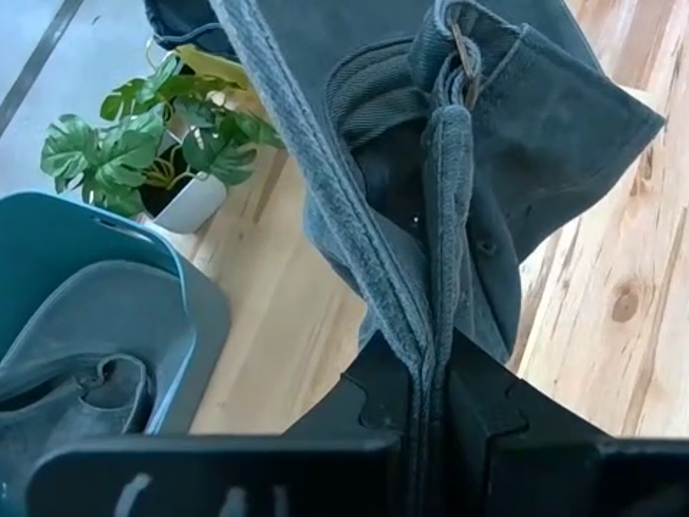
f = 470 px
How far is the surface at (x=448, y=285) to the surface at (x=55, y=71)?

2.038 m.

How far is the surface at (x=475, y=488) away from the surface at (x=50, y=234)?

0.423 m.

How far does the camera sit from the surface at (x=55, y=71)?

1.712 m.

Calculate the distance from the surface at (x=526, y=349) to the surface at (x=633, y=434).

0.103 m.

